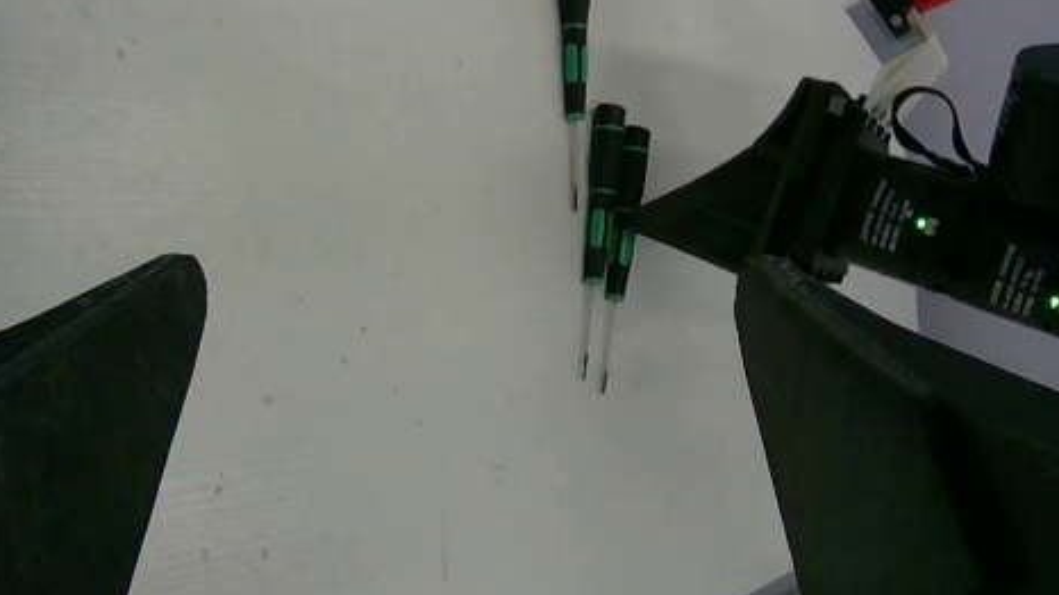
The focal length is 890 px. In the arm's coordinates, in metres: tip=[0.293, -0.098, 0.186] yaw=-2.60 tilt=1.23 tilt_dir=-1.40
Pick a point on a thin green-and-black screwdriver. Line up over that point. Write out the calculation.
Thin green-and-black screwdriver: at (610, 119)
Where the gripper would land: (59, 305)
Error right in the image ≈ 0.267 m
Error up in the image ≈ 0.104 m
Image right, in the arm's axes = (cos(yaw), sin(yaw)) = (cos(-2.60), sin(-2.60)) = (-0.857, -0.516)
Image up, in the arm's axes = (-sin(yaw), cos(yaw)) = (0.516, -0.857)
Move = error right * image right + error up * image up = 0.267 * (-0.857, -0.516) + 0.104 * (0.516, -0.857) = (-0.175, -0.227) m
New position = tip + move = (0.293, -0.098) + (-0.175, -0.227) = (0.118, -0.325) m
Length of the move = sqrt((-0.175)^2 + (-0.227)^2) = 0.287 m
Lined up to begin with (within 0.02 m)? 0.287 >= 0.02, so no
